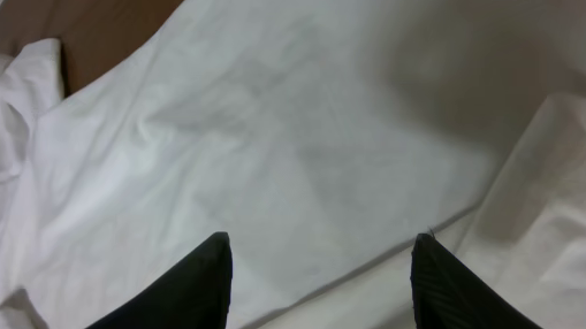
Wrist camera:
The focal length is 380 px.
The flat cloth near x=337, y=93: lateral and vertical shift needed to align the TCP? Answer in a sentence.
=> Aligning the claw with the flat cloth near x=337, y=93 in the gripper frame takes 0.3 inches to the right and 0.3 inches up.
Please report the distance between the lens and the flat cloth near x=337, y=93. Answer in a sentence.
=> The distance from the camera to the flat cloth near x=337, y=93 is 7.4 inches.
